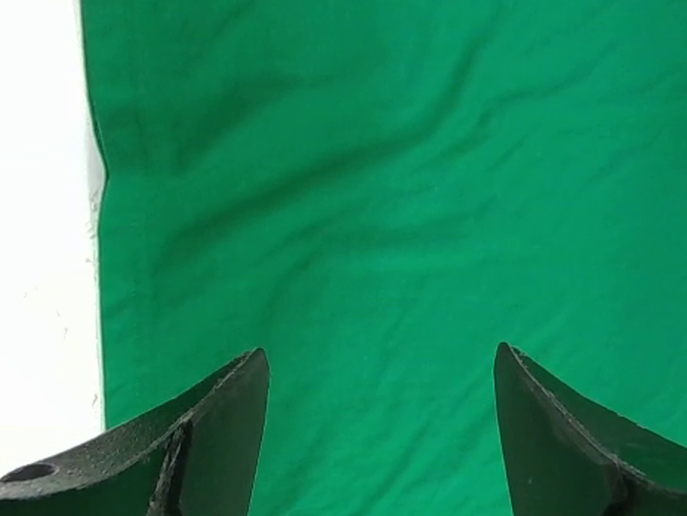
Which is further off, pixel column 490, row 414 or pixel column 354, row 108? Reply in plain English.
Pixel column 490, row 414 lies farther out.
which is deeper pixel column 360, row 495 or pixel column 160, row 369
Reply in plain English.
That's pixel column 360, row 495.
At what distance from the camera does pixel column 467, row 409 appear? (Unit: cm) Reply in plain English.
The camera is 34.5 cm from pixel column 467, row 409.
